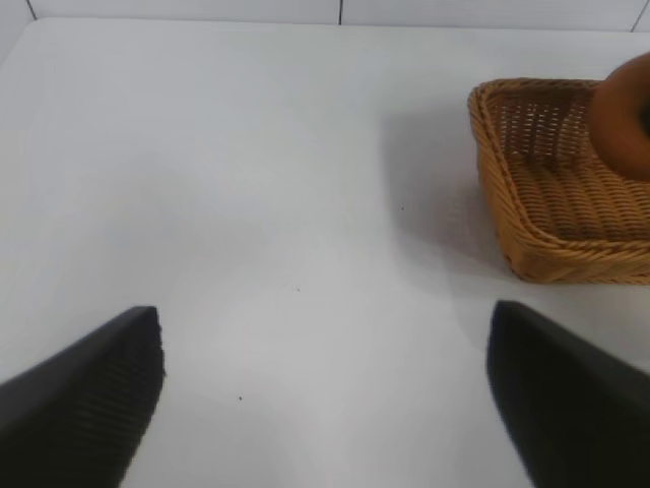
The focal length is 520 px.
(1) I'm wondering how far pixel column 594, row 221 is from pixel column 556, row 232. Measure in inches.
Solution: 1.6
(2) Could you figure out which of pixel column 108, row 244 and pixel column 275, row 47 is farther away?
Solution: pixel column 275, row 47
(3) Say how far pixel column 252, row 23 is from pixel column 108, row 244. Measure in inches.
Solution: 14.2
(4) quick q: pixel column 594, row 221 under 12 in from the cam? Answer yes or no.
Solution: No.
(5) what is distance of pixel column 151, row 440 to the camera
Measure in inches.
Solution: 13.7
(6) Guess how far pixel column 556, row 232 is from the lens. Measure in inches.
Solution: 17.9
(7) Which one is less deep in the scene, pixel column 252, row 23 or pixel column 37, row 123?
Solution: pixel column 37, row 123
